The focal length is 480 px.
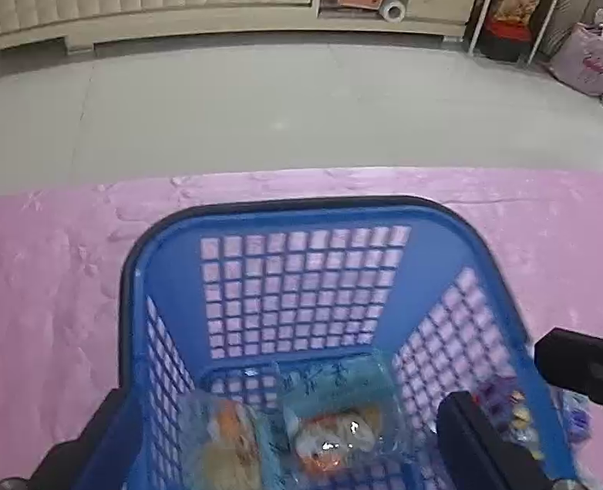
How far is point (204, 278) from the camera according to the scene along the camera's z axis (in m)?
0.239

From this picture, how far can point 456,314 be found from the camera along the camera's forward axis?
0.779ft

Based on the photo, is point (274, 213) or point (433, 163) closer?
point (274, 213)

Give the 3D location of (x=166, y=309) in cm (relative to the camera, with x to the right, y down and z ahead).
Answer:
(-6.5, 3.1, 22.1)

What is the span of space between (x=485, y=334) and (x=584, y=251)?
0.285 metres

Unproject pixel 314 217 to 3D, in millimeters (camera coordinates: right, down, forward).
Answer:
(6, -13, 229)

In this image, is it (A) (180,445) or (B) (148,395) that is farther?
(A) (180,445)

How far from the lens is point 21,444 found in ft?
0.803

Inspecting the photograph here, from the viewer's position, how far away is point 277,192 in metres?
0.404

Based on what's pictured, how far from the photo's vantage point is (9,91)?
1144 mm

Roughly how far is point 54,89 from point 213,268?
1.220 meters

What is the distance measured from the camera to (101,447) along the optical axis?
8.7 cm

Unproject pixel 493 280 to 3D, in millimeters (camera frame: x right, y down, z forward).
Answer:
(94, 17, 219)

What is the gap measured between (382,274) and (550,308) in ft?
0.662

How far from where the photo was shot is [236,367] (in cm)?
30.0

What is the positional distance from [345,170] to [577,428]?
29.6cm

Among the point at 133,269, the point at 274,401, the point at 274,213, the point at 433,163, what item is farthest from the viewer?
the point at 433,163

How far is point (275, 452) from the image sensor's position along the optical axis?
0.245 meters

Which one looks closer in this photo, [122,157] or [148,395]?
[148,395]

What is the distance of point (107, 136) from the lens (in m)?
1.058

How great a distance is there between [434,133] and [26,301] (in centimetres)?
113.0

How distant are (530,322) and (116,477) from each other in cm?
34.9

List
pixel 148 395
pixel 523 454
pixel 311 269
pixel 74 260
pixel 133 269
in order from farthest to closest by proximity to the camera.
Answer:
1. pixel 74 260
2. pixel 311 269
3. pixel 133 269
4. pixel 148 395
5. pixel 523 454
